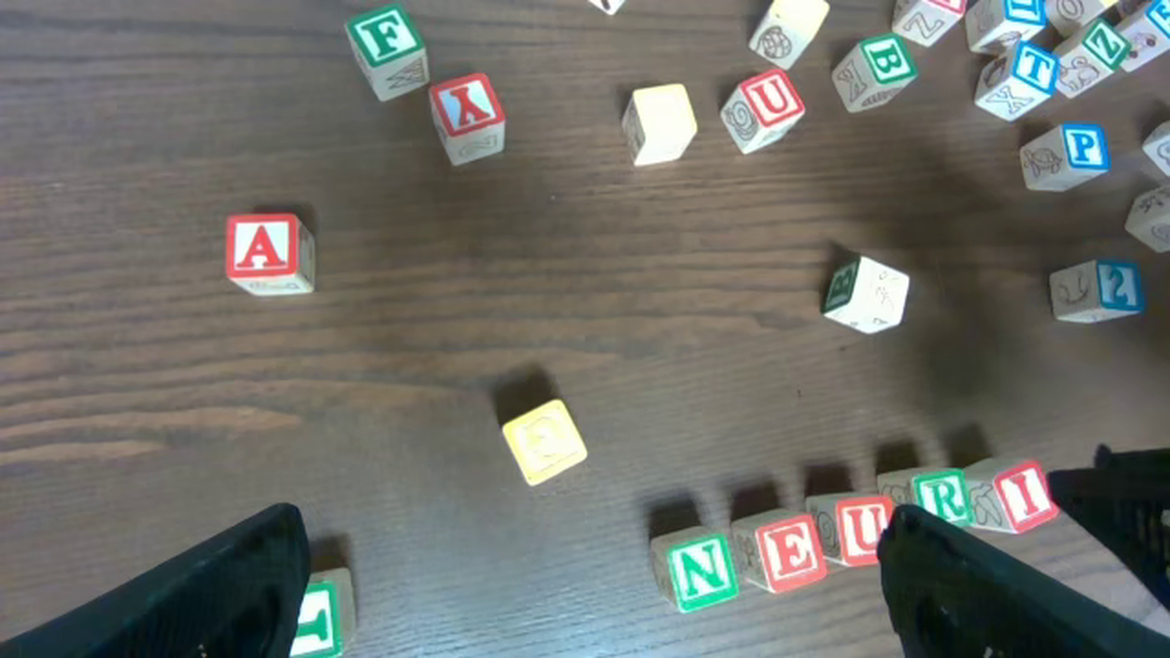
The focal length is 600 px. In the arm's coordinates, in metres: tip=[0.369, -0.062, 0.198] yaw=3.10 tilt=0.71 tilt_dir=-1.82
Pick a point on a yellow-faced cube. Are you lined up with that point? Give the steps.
Yellow-faced cube: pixel (542, 435)
Where the gripper would land if lowered vertically: (511, 495)
Error right in the image ≈ 0.011 m
Error up in the image ≈ 0.027 m
Image right, in the arm's axes = (cos(yaw), sin(yaw)) = (cos(3.10), sin(3.10)) = (-0.999, 0.042)
Image up, in the arm's axes = (-sin(yaw), cos(yaw)) = (-0.042, -0.999)
Move = error right × image right + error up × image up = 0.011 × (-0.999, 0.042) + 0.027 × (-0.042, -0.999) = (-0.012, -0.027) m
Goal = tip + move = (0.369, -0.062) + (-0.012, -0.027) = (0.357, -0.089) m
Distance to move = √((-0.012)² + (-0.027)²) = 0.030 m
Lined up (within 0.02 m)? 0.030 ≥ 0.02, so no
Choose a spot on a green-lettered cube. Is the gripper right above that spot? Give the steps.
Green-lettered cube: pixel (388, 44)
Where the gripper would land if lowered vertically: (511, 495)
Error right in the image ≈ -0.073 m
Error up in the image ≈ 0.219 m
Image right, in the arm's axes = (cos(yaw), sin(yaw)) = (cos(3.10), sin(3.10)) = (-0.999, 0.042)
Image up, in the arm's axes = (-sin(yaw), cos(yaw)) = (-0.042, -0.999)
Move = error right × image right + error up × image up = -0.073 × (-0.999, 0.042) + 0.219 × (-0.042, -0.999) = (0.064, -0.222) m
Goal = tip + move = (0.369, -0.062) + (0.064, -0.222) = (0.433, -0.284) m
Distance to move = √(0.064² + (-0.222)²) = 0.231 m
Lined up (within 0.02 m)? 0.231 ≥ 0.02, so no
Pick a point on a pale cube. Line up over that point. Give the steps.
Pale cube: pixel (1099, 295)
Where the gripper would land if lowered vertically: (511, 495)
Error right in the image ≈ 0.330 m
Error up in the image ≈ 0.113 m
Image right, in the arm's axes = (cos(yaw), sin(yaw)) = (cos(3.10), sin(3.10)) = (-0.999, 0.042)
Image up, in the arm's axes = (-sin(yaw), cos(yaw)) = (-0.042, -0.999)
Move = error right × image right + error up × image up = 0.330 × (-0.999, 0.042) + 0.113 × (-0.042, -0.999) = (-0.334, -0.099) m
Goal = tip + move = (0.369, -0.062) + (-0.334, -0.099) = (0.035, -0.161) m
Distance to move = √((-0.334)² + (-0.099)²) = 0.348 m
Lined up to begin with (within 0.02 m)? 0.348 ≥ 0.02, so no
